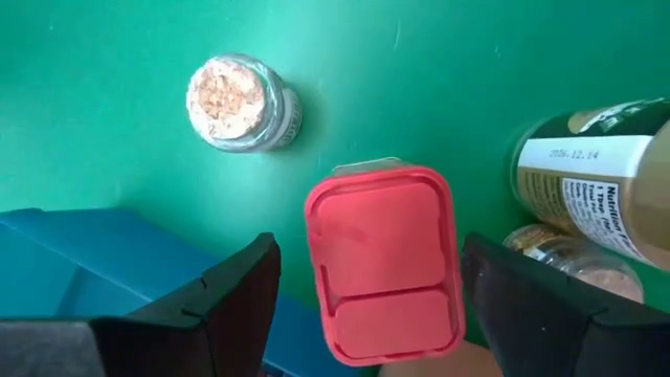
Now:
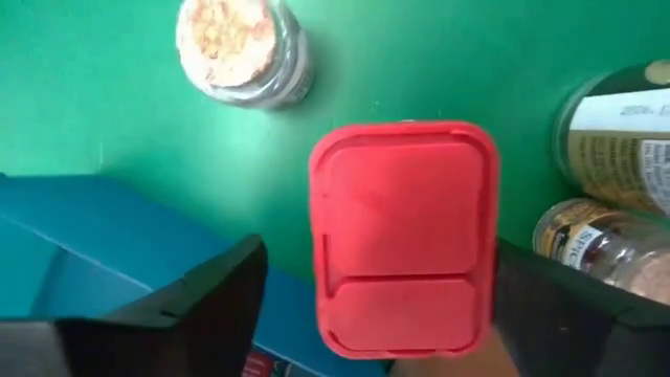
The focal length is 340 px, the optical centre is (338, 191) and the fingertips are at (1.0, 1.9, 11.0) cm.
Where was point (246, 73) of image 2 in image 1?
[241, 129]
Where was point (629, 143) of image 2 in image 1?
[555, 180]
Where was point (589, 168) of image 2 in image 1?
[533, 199]
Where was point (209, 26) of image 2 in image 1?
[212, 93]
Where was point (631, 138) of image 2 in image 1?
[556, 176]
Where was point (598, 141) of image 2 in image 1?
[536, 177]
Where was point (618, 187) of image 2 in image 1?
[555, 216]
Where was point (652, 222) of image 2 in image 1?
[585, 244]
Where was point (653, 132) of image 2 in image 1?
[568, 172]
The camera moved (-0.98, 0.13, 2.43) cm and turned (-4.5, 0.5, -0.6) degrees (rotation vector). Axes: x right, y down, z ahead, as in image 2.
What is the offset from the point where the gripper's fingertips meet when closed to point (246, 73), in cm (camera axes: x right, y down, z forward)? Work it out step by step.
Same point in image 1: (241, 129)
Lens distortion: small
Without the rotation = (241, 129) rotated by (4.5, -0.5, 0.6) degrees = (237, 100)
Disparity in y = 100 − 73 = 27 px
Pixels from centre = 100 − 191 = -91 px
Depth = (focal length × move down − pixels from centre × move ahead) ÷ disparity = (340 × 0.13 − (-91) × 2.43) ÷ 27 = (44.2 − (-221.13)) ÷ 27 = 265.33 ÷ 27 = 9.8 cm
Right of the camera = (x − centre x) × depth ÷ focal length = (246 − 338) × 9.8 ÷ 340 = -2.7 cm
Down from the camera = (y − centre y) × depth ÷ focal length = (73 − 191) × 9.8 ÷ 340 = -3.4 cm
From the fingertips = (right, down, depth) − fingertips = (-2.7, -3.4, 9.8) − (1.0, 1.9, 11.0) = (-3.7, -5.3, -1.2) cm
If I closed now, would that point be between the fingertips? no
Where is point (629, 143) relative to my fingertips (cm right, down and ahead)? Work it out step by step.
Same point in image 1: (555, 180)
Lens distortion: small
Without the rotation = (555, 180) rotated by (4.5, -0.5, 0.6) degrees = (552, 156)
Disparity in x = 552 − 629 = -77 px
Pixels from centre = 552 − 338 = 214 px
Depth = (focal length × move right − pixels from centre × move ahead) ÷ disparity = (340 × (-0.98) − 214 × 2.43) ÷ (-77) = (-333.2 − 520.02) ÷ (-77) = -853.22 ÷ (-77) = 11.1 cm
Right of the camera ≈ 9.7 cm
Down from the camera ≈ -1.6 cm
From the fingertips = (right, down, depth) − fingertips = (9.7, -1.6, 11.1) − (1.0, 1.9, 11.0) = (8.7, -3.5, 0.1) cm
If I closed now, would that point be between the fingertips? no
